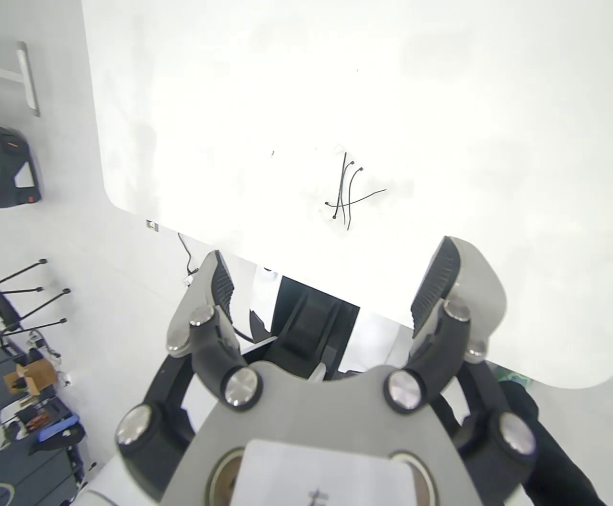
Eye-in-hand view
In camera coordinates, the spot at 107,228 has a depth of 175.1 centimeters.
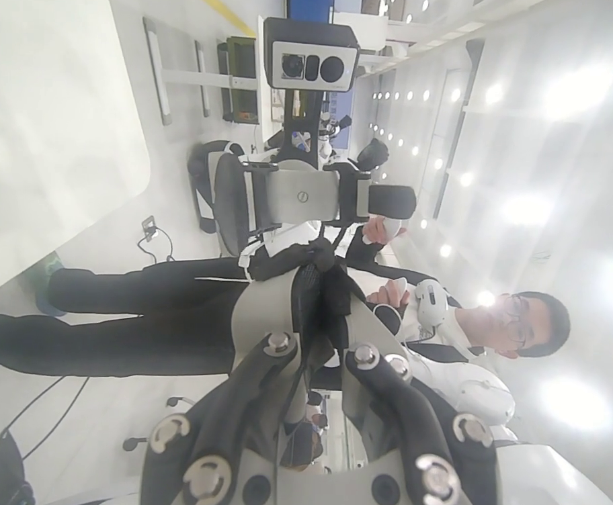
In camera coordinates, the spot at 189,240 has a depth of 232.1 centimeters.
